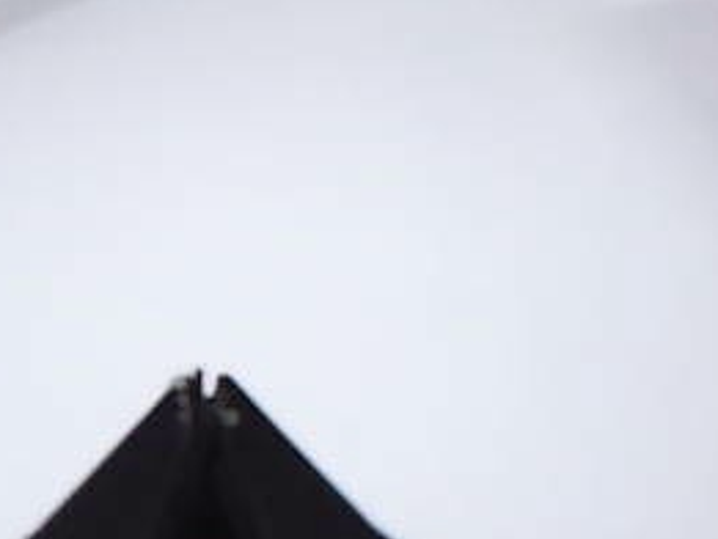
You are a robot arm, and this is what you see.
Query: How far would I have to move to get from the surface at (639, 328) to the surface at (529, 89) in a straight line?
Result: Approximately 115 millimetres.
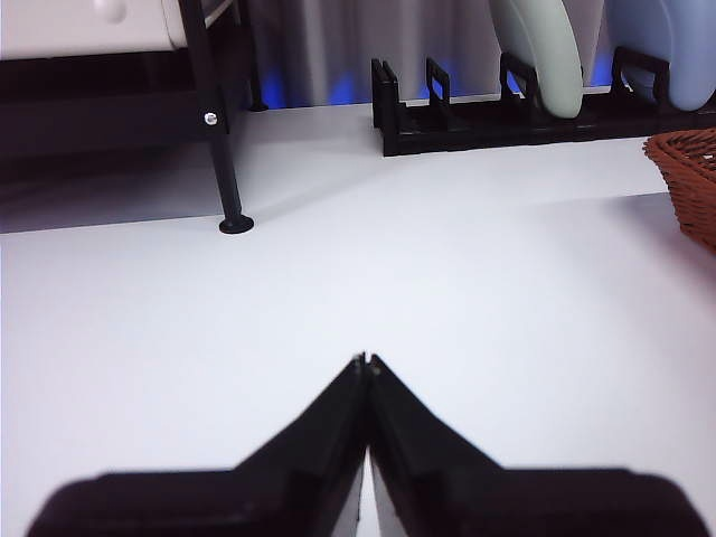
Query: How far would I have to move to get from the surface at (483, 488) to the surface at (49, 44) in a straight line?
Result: Approximately 384 millimetres.
